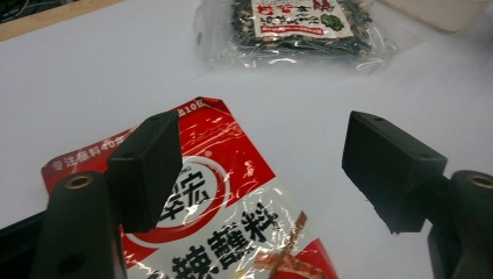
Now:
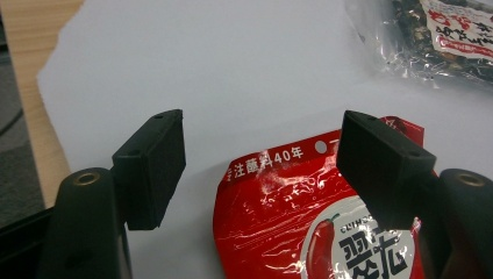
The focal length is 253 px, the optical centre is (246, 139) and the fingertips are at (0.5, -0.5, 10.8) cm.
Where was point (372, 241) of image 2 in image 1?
[182, 187]
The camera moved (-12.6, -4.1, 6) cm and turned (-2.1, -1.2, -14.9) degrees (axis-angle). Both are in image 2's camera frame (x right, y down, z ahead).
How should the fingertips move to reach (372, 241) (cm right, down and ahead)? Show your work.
In image 1: (182, 187)
Lens distortion: small
Corrected for the turn = (182, 187) rotated by (2.1, 1.2, 14.9) degrees = (179, 160)
Disparity in x = 179 - 372 = -193 px
Pixels from centre = 179 - 246 = -67 px
Depth = (focal length * move right - pixels from centre * move ahead) / disparity = (253 * (-12.6) - (-67) * 6) / (-193) = (-3187.8 - (-402)) / (-193) = -2785.8 / (-193) = 14.4 cm
Right of the camera = (x - centre x) * depth / focal length = (372 - 246) * 14.4 / 253 = 7.2 cm
Down from the camera = (y - centre y) * depth / focal length = (241 - 139) * 14.4 / 253 = 5.8 cm
From the fingertips = (right, down, depth) - fingertips = (7.2, 5.8, 14.4) - (0.5, -0.5, 10.8) = (6.7, 6.3, 3.6) cm
Between the fingers? no
